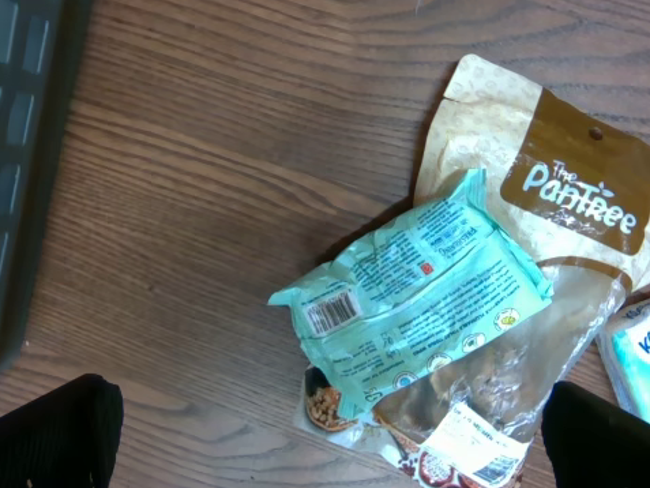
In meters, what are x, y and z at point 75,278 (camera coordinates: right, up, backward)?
(-0.161, -0.022, -0.285)

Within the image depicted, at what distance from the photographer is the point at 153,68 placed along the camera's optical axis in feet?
0.852

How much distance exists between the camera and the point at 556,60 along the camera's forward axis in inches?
9.23

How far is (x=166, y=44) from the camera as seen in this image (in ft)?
0.842

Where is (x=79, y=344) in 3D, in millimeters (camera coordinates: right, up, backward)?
(-162, -66, -292)

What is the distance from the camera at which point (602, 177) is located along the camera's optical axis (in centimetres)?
20.7

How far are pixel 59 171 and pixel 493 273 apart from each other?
26.1 centimetres

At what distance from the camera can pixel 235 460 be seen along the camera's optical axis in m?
0.290

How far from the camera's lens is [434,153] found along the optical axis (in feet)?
0.736

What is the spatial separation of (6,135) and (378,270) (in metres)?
0.192

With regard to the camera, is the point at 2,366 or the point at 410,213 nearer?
the point at 410,213

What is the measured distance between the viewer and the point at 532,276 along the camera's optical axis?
0.205m

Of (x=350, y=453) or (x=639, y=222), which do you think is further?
(x=350, y=453)

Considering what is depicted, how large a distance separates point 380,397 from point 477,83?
16.6 cm

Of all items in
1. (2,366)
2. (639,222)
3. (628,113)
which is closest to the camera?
(639,222)

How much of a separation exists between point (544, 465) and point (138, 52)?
347 mm

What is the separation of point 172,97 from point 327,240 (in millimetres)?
124

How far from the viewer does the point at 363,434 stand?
0.808 feet

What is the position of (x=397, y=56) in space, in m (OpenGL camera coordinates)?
(0.040, 0.103, -0.243)

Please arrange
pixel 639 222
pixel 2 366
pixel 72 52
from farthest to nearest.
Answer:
1. pixel 2 366
2. pixel 72 52
3. pixel 639 222

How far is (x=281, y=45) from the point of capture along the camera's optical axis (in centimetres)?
25.0

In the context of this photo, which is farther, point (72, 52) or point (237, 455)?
point (237, 455)

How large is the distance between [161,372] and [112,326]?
0.144ft
